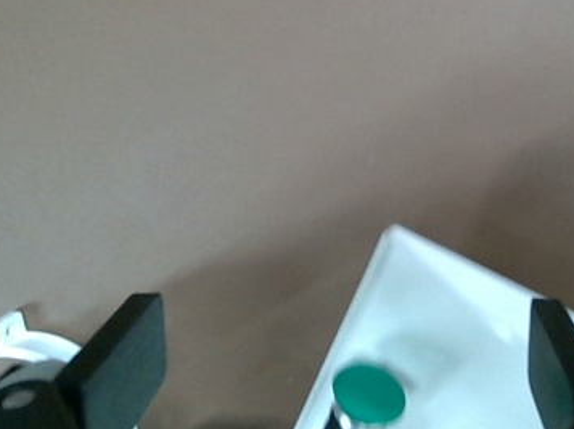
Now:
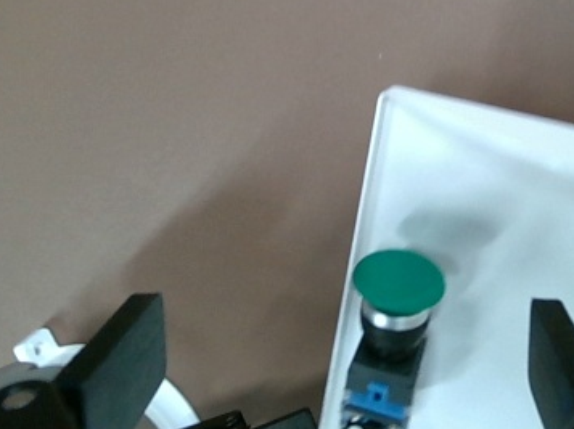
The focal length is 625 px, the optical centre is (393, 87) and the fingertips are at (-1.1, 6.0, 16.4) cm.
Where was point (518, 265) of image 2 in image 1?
[470, 393]
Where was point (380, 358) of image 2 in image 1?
out of view
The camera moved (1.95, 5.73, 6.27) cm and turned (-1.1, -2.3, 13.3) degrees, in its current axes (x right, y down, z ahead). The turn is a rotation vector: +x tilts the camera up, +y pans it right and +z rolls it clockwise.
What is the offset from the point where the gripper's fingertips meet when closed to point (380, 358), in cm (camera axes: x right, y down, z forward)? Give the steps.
In image 1: out of view, so can't triangulate
Depth ≈ 26.7 cm
Right of the camera = (x − centre x) × depth ÷ focal length = (380 − 393) × 26.7 ÷ 625 = -0.6 cm
Down from the camera = (y − centre y) × depth ÷ focal length = (358 − 87) × 26.7 ÷ 625 = 11.6 cm
Offset = (right, down, depth) − fingertips = (-0.6, 11.6, 26.7) − (-1.1, 6.0, 16.4) = (0.5, 5.6, 10.3) cm
Would closing now pinch that exact spot? no
